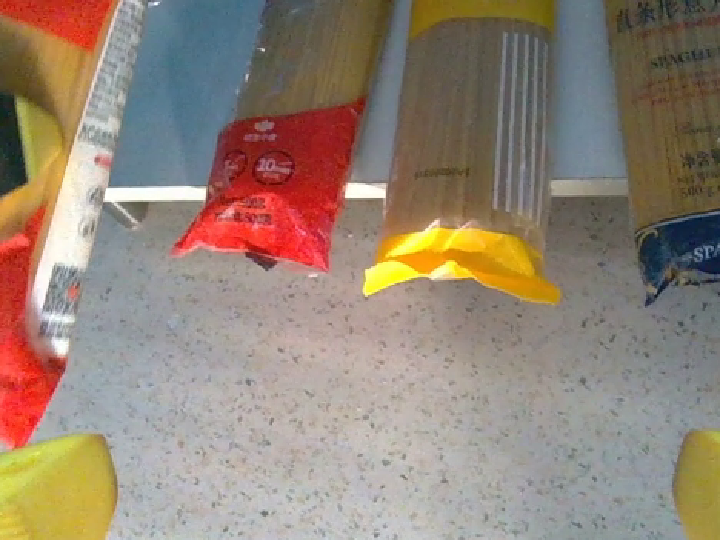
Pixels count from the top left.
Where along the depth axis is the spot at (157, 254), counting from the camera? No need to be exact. 427 millimeters
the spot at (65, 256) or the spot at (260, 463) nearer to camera the spot at (65, 256)
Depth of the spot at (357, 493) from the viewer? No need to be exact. 317 millimeters
